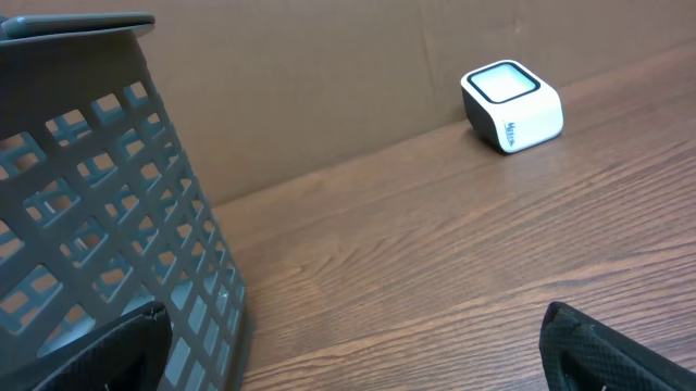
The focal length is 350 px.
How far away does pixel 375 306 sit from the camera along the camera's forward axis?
1.050 ft

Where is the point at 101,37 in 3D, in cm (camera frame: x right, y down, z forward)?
(-13.9, -8.9, 19.5)

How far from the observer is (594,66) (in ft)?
1.927

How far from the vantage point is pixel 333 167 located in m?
0.621

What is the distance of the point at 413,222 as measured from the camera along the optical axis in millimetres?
409

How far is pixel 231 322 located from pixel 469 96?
0.414 metres

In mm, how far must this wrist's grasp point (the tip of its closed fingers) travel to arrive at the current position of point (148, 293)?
154

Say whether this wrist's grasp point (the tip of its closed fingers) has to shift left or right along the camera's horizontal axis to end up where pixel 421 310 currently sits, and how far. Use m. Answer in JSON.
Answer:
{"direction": "right", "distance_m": 0.061}

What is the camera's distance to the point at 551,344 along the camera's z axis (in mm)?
82

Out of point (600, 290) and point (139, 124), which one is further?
point (600, 290)

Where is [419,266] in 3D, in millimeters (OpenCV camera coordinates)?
(67, 68, 346)

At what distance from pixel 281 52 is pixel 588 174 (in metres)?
0.453

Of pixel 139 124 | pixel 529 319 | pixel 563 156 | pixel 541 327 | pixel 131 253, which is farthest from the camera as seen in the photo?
pixel 563 156

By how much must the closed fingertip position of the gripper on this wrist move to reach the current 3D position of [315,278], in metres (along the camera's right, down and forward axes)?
(-0.036, 0.055, 0.288)

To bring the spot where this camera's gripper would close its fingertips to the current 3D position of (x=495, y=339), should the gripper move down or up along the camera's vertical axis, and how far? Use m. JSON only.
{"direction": "down", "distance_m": 0.071}

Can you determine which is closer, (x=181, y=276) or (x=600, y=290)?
(x=181, y=276)

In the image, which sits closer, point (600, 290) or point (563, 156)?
point (600, 290)

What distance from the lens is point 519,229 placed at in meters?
0.342

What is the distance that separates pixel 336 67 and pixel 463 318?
0.434 metres

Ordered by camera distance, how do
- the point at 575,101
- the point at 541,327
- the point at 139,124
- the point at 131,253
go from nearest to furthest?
1. the point at 541,327
2. the point at 131,253
3. the point at 139,124
4. the point at 575,101

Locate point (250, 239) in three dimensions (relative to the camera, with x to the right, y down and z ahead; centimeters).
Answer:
(-14.2, 6.1, 50.4)

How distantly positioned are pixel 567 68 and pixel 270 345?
2.034 feet

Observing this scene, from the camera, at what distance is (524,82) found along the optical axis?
0.468 m

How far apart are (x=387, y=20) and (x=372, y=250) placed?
36.2 centimetres

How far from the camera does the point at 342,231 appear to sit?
0.443 metres

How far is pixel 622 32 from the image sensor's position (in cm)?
56.4

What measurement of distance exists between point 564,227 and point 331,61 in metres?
0.411
